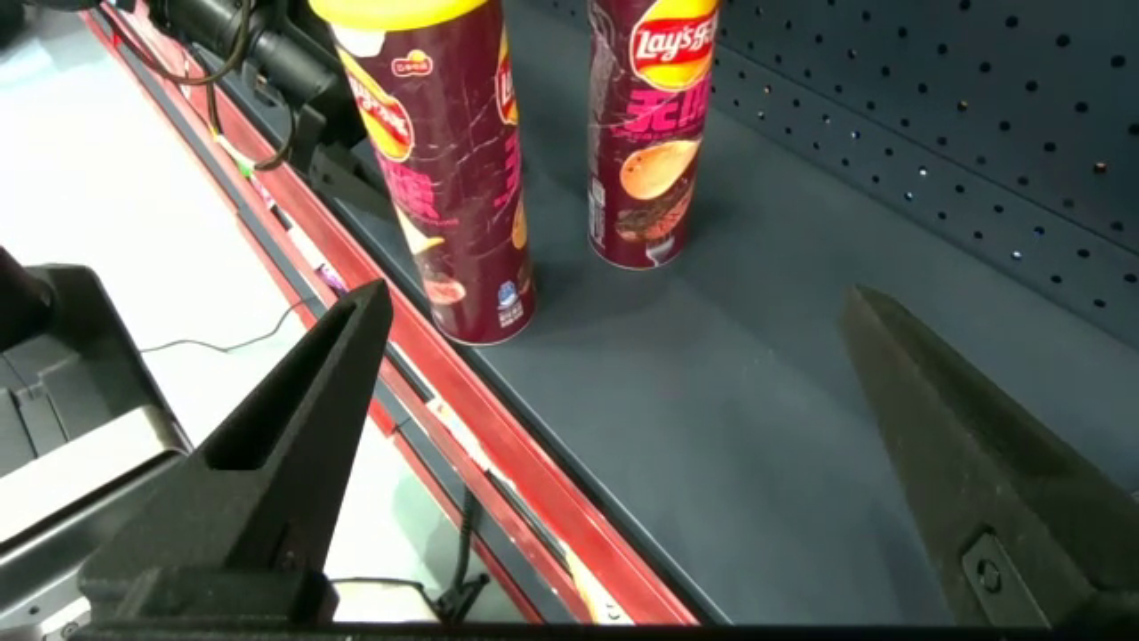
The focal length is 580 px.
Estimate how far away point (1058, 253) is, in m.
0.33
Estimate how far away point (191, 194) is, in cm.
162.8
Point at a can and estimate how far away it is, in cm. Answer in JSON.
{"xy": [424, 52], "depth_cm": 19.0}
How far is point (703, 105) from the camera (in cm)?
29.1
